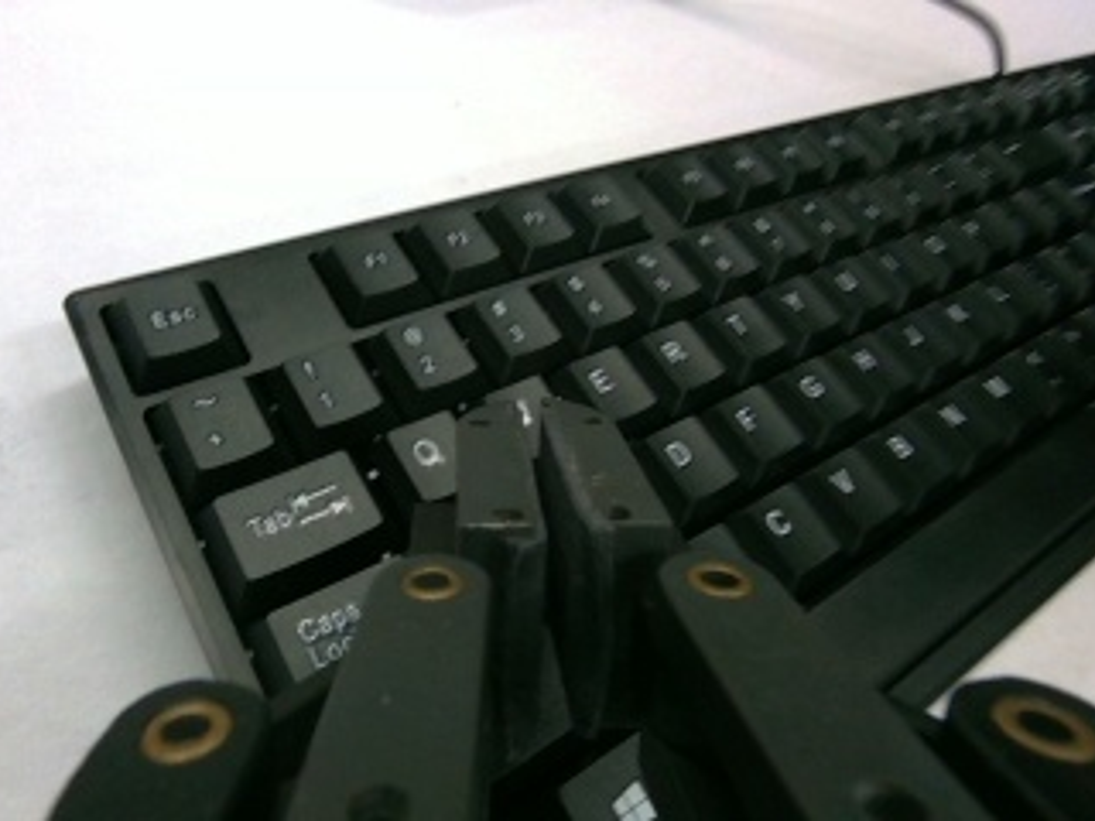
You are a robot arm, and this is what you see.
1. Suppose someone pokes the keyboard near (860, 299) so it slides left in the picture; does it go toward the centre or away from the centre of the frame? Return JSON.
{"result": "toward the centre"}
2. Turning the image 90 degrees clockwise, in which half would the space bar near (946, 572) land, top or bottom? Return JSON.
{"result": "bottom"}
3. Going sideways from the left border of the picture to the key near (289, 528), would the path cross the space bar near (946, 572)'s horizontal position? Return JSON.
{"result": "no"}
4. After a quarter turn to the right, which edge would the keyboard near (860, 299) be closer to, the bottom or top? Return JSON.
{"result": "bottom"}
